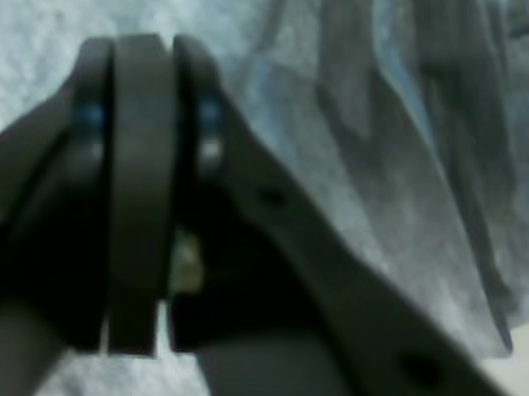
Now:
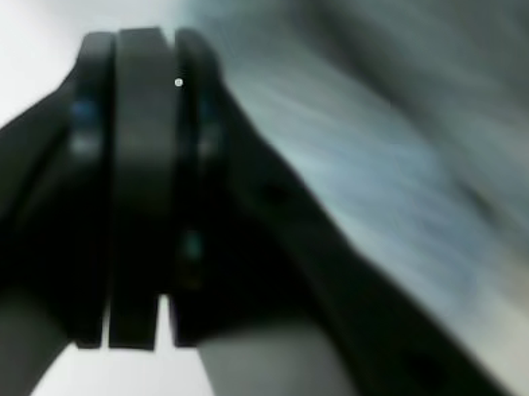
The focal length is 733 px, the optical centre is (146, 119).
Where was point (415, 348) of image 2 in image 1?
on the gripper
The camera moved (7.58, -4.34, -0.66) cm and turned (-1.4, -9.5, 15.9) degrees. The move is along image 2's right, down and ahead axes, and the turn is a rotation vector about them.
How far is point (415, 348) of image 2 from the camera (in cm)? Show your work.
Same point in image 1: it moves with the camera, so can't triangulate
Depth by eye ≈ 6.5 cm
